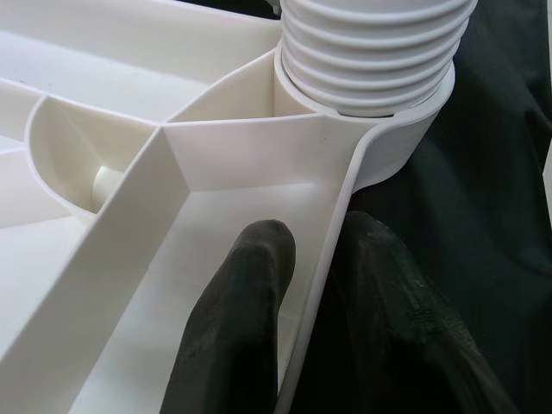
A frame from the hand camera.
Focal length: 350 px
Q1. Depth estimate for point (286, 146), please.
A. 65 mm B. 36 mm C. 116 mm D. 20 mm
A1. C

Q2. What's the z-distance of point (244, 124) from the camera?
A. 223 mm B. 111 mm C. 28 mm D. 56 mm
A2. B

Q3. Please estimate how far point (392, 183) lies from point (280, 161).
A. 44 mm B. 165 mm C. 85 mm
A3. A

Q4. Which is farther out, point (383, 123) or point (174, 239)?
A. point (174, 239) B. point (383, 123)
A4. A

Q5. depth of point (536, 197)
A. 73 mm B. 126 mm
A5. B

